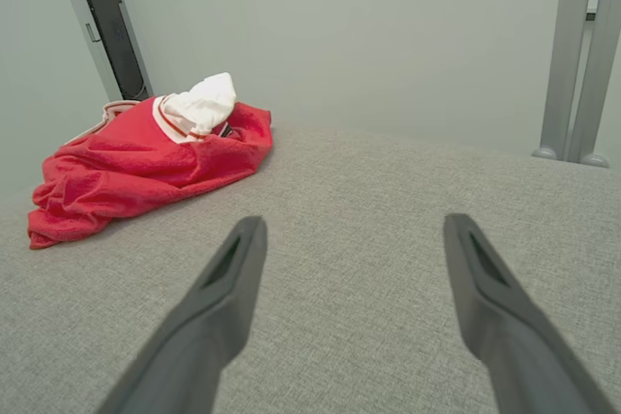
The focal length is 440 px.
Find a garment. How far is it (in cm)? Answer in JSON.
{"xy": [144, 161], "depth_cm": 37.7}
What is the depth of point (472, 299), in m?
0.09
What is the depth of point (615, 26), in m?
0.57
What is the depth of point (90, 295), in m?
0.30
